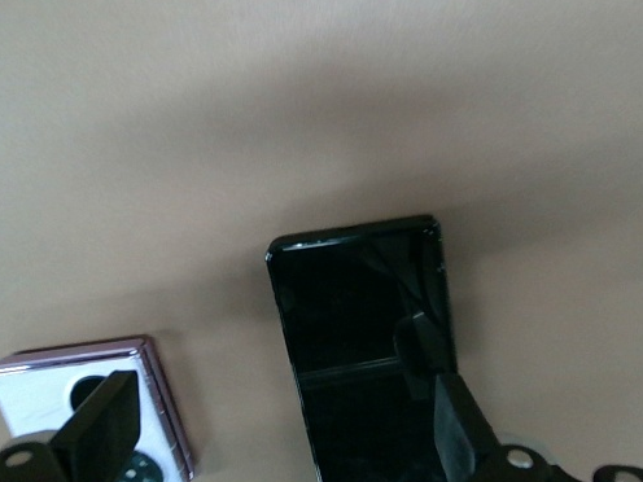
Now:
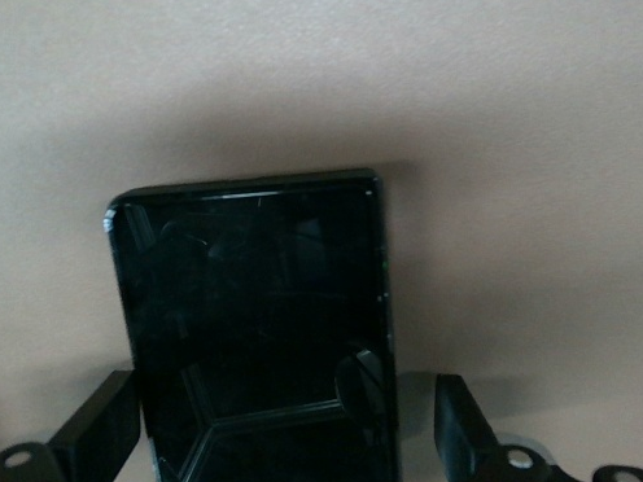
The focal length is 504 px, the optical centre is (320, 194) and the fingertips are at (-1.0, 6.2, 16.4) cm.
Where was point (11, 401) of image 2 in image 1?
[204, 369]
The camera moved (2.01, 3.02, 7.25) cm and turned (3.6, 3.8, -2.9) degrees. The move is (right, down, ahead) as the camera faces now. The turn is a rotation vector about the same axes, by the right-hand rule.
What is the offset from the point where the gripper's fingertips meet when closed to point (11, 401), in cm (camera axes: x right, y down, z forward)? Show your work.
Same point in image 1: (204, 369)
Lens distortion: small
Corrected for the turn = (204, 369) rotated by (-3.6, -3.8, 2.9) degrees = (155, 402)
Shift in x = 155 - 11 = 144 px
Pixels from centre = 155 - 320 = -165 px
Depth = (focal length × move right - pixels from centre × move ahead) / shift = (504 × 2.01 - (-165) × 7.25) / 144 = (1013.04 - (-1196.25)) / 144 = 2209.29 / 144 = 15.3 cm
Right of the camera = (x - centre x) × depth / focal length = (11 - 320) × 15.3 / 504 = -9.4 cm
Down from the camera = (y - centre y) × depth / focal length = (401 - 194) × 15.3 / 504 = 6.3 cm
From the fingertips = (right, down, depth) - fingertips = (-9.4, 6.3, 15.3) - (-1.0, 6.2, 16.4) = (-8.4, 0.1, -1.1) cm
If I closed now, would that point be between the fingertips? no
